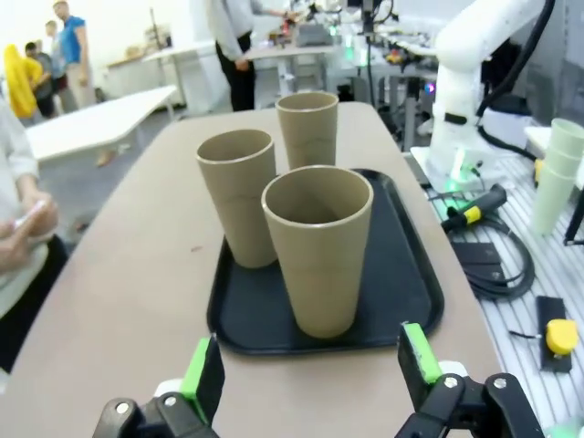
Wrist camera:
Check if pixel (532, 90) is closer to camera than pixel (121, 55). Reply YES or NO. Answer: YES
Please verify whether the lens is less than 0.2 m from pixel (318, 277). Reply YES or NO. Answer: NO
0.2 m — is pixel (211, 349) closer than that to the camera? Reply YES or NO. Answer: YES
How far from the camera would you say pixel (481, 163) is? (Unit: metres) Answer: roughly 0.747 m
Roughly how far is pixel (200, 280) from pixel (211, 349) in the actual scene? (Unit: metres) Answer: roughly 0.318 m
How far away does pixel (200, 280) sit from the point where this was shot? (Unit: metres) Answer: roughly 0.418 m
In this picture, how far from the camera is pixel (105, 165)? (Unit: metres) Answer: roughly 2.941 m
